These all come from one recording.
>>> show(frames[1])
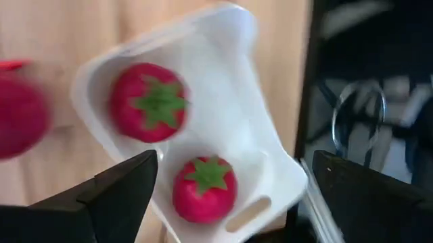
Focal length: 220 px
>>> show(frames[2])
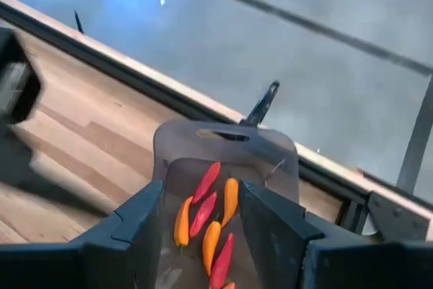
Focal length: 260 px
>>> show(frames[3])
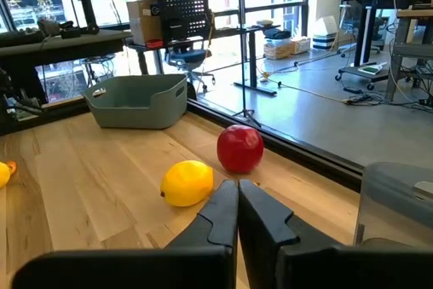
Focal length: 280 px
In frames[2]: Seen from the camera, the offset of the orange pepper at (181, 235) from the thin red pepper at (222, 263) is 4.3 cm left, 2.6 cm up and 1.1 cm forward.
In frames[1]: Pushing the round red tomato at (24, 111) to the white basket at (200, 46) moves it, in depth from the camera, farther
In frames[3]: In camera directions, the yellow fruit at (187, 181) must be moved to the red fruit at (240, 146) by 6.5 cm right, 3.9 cm up and 5.0 cm forward.
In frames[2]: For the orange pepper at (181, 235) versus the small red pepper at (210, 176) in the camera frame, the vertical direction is down.
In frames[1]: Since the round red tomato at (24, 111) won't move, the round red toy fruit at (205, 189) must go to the left in the image to meet it.
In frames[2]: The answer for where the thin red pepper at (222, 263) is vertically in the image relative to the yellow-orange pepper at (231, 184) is down.
